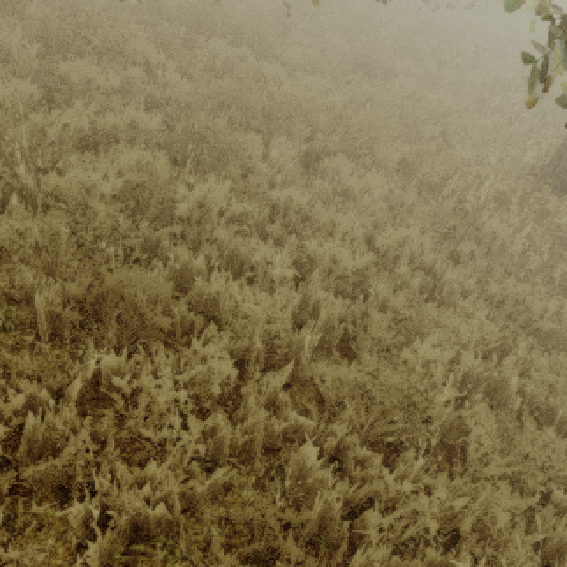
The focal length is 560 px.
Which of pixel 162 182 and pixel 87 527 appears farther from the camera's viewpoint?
pixel 162 182

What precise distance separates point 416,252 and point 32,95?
14.8 feet

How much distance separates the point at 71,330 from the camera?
3924 millimetres

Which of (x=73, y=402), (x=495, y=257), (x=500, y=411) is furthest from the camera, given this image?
(x=495, y=257)

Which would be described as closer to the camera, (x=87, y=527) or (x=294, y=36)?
(x=87, y=527)

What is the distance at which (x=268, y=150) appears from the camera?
6533 millimetres

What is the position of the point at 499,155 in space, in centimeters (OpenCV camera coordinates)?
(300, -175, 770)

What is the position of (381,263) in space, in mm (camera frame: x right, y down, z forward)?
(858, -168, 4842)

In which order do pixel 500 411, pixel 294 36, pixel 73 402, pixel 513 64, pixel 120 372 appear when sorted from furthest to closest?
pixel 513 64, pixel 294 36, pixel 500 411, pixel 120 372, pixel 73 402

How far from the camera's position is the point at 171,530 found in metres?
3.07

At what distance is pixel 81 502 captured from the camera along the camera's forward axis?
3100 mm

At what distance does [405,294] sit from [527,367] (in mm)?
1264

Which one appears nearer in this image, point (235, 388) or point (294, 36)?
point (235, 388)

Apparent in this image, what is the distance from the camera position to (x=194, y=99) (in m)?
6.56

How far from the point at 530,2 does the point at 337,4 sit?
36.9 feet

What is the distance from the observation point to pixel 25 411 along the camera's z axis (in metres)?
3.37

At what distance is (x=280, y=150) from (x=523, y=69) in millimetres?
8296

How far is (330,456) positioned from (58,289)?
2.12 meters

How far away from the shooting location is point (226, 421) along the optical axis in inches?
133

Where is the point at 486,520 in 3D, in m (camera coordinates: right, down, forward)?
(1.17, 1.36, 3.10)

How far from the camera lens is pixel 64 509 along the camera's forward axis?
3010 mm

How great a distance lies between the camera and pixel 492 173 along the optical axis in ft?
22.7

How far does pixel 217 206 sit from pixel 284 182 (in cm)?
109
